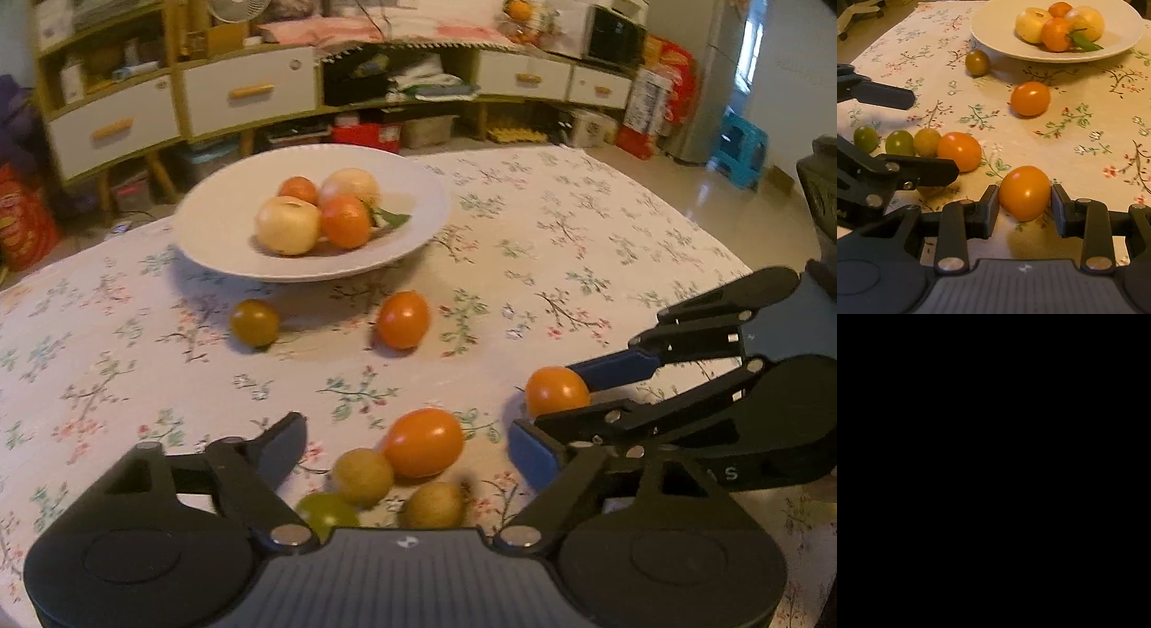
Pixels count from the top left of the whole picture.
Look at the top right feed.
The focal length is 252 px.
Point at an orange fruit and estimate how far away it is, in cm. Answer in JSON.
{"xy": [1025, 192], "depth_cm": 13.4}
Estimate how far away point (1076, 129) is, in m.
0.21
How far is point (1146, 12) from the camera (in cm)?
95.1
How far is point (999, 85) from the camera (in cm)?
26.4
